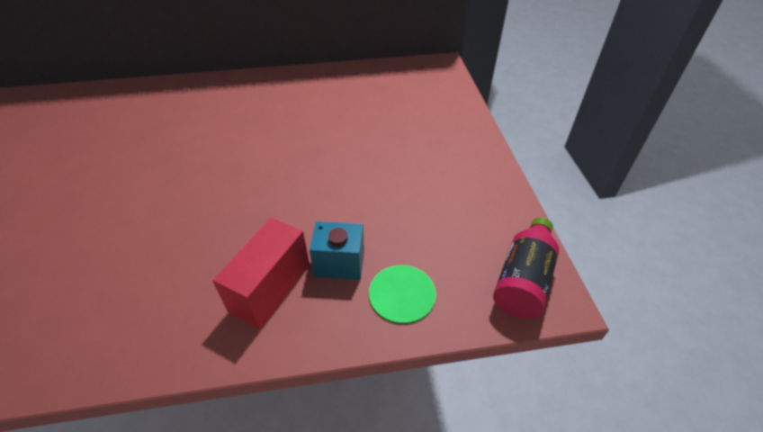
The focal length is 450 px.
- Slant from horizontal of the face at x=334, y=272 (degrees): 90
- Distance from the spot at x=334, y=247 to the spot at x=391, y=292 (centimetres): 10
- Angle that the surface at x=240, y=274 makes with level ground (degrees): 0
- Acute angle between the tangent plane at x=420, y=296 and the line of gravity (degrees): 90
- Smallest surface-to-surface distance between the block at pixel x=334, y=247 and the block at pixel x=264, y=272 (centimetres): 1
